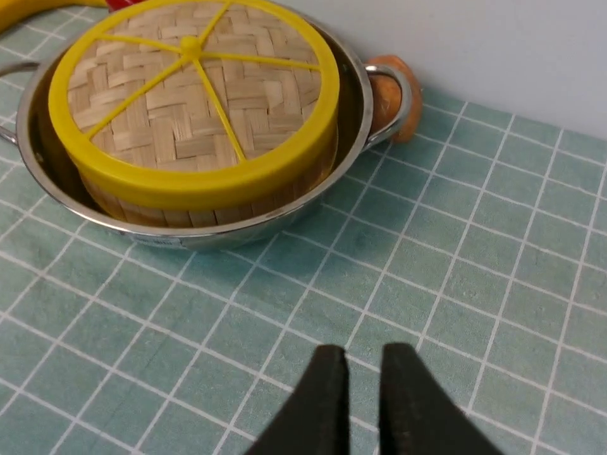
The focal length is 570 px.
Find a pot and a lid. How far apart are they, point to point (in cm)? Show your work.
Pot: at (43, 152), depth ~ 43.3 cm
Lid: at (195, 87), depth ~ 42.2 cm
Offset across the image ~ 12.5 cm
Depth offset = 43.3 - 42.2 = 1.1 cm
Distance = sqrt(offset across the image**2 + depth offset**2) = sqrt(12.5**2 + 1.1**2) = 12.5 cm
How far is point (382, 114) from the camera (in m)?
0.480
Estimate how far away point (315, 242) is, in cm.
47.4
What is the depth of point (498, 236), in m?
0.488
